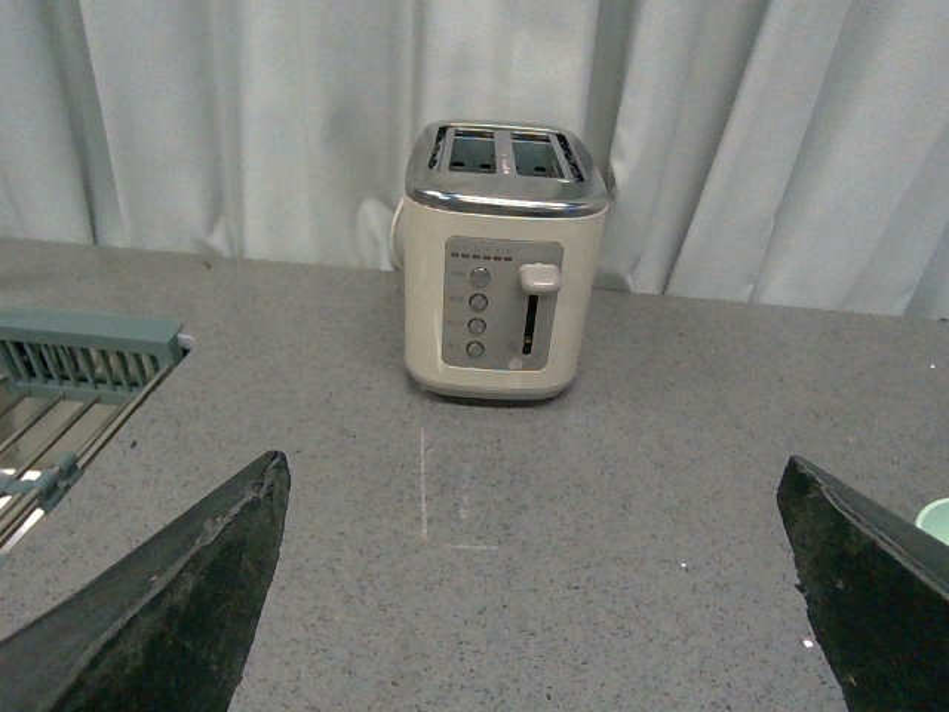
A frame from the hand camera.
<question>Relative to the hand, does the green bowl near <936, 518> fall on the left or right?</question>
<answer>Right</answer>
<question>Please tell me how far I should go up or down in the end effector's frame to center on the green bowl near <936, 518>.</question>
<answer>7.7 in down</answer>
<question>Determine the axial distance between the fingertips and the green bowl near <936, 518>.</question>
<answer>7.3 in</answer>
